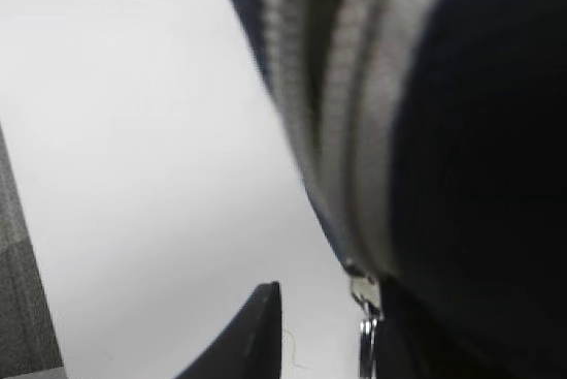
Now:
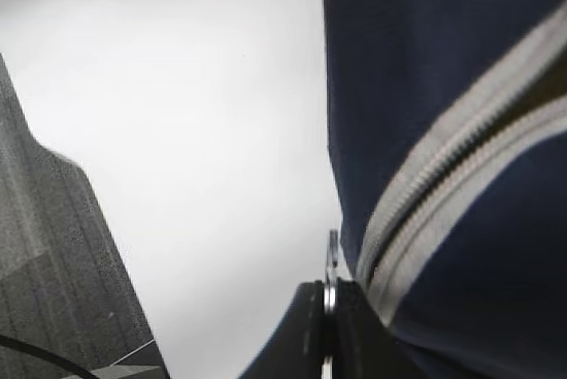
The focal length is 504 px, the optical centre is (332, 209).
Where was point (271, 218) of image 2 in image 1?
[230, 169]
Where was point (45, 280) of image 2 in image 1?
[25, 268]
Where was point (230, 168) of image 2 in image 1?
[181, 104]
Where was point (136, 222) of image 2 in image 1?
[50, 171]
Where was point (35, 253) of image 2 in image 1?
[17, 239]
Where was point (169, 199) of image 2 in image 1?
[96, 142]
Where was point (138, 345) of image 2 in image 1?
hidden
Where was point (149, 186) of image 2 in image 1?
[73, 125]
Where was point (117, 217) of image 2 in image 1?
[25, 164]
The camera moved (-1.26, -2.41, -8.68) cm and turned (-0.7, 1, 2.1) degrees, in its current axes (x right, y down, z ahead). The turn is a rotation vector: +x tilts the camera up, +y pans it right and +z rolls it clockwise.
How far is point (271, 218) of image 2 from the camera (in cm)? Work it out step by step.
Same point in image 1: (230, 169)
Lens distortion: small
With the camera's turn undone = (230, 169) rotated by (0.7, -1, -2.1) degrees = (219, 167)
Shift in x = 219 − 271 = -52 px
Pixels from centre = 219 − 332 = -113 px
Depth = (focal length × move right − pixels from centre × move ahead) ÷ shift = (504 × (-1.26) − (-113) × (-8.68)) ÷ (-52) = (-635.04 − 980.84) ÷ (-52) = -1615.88 ÷ (-52) = 31.1 cm
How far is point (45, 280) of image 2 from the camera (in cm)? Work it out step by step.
Same point in image 1: (25, 268)
Lens distortion: small
With the camera's turn undone = (25, 268) rotated by (0.7, -1, -2.1) degrees = (16, 274)
Shift in x = 16 − 45 = -29 px
Pixels from centre = 16 − 332 = -316 px
Depth = (focal length × move right − pixels from centre × move ahead) ÷ shift = (504 × (-1.26) − (-316) × (-8.68)) ÷ (-29) = (-635.04 − 2742.88) ÷ (-29) = -3377.92 ÷ (-29) = 116.5 cm
